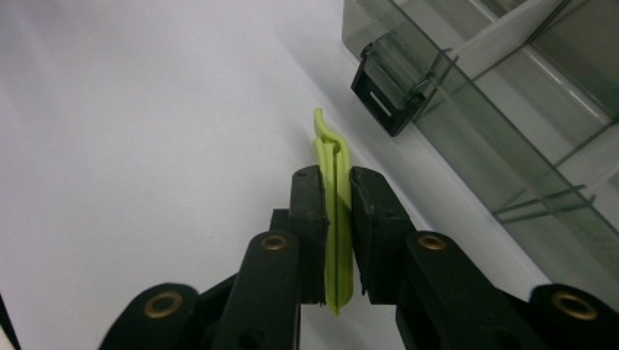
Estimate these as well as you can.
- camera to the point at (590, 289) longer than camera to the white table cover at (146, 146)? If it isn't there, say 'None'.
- no
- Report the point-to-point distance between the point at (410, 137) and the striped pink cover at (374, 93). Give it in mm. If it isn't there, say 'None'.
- None
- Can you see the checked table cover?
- no
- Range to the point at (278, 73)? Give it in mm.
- about 136 mm
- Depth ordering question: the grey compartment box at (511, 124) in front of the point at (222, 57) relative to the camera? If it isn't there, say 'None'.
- yes
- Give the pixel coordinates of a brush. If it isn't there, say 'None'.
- None
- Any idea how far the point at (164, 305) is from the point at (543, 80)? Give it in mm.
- about 156 mm
